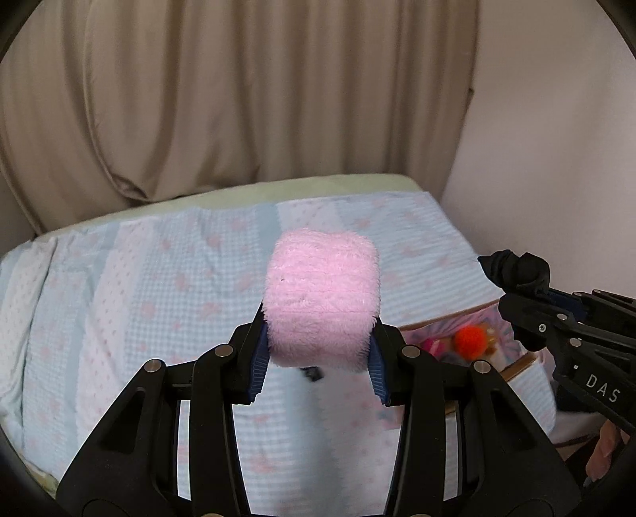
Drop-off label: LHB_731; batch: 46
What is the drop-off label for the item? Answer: LHB_731
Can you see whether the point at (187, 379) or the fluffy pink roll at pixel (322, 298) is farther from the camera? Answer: The fluffy pink roll at pixel (322, 298)
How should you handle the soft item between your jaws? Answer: Keep a gentle but steady grip so it isn't crushed or dropped.
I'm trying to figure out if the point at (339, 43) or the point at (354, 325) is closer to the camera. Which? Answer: The point at (354, 325)
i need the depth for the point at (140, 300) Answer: 48.8 cm
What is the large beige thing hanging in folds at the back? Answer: A curtain
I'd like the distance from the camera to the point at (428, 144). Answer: 85.2 cm
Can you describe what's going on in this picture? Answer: Black gripper jaws hold a fluffy pink object above a bed with a pale blue patterned cover, with a beige curtain behind it and another gripper marked DAS at the right.
